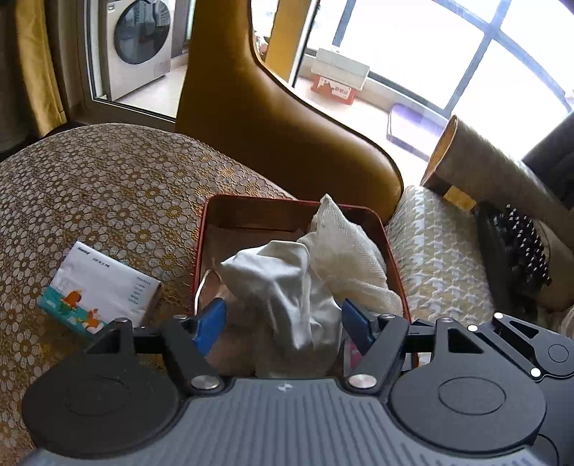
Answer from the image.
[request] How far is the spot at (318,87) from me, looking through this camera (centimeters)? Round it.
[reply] roughly 187 cm
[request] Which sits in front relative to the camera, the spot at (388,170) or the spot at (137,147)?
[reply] the spot at (137,147)
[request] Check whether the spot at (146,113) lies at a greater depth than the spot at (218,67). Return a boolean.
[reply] true
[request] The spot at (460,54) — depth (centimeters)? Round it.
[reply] roughly 143 cm
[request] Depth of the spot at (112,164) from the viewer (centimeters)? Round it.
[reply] roughly 33 cm
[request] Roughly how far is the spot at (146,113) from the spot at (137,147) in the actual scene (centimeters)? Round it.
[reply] roughly 89 cm
